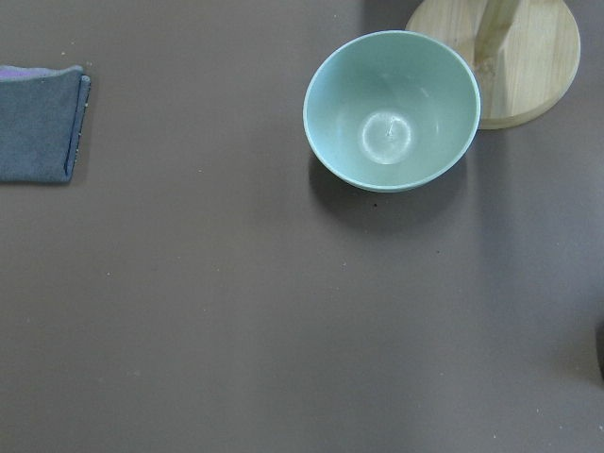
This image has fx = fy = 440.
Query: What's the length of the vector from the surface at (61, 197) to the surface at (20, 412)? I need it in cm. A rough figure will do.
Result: Approx. 21 cm.
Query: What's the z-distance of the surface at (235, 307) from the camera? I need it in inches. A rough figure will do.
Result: Approx. 15 in.
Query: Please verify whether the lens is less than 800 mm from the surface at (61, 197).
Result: Yes.
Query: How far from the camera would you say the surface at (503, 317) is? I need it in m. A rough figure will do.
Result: Approx. 0.34 m.
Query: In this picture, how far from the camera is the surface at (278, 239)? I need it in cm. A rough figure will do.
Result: Approx. 39 cm.
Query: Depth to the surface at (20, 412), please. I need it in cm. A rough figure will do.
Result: Approx. 40 cm.
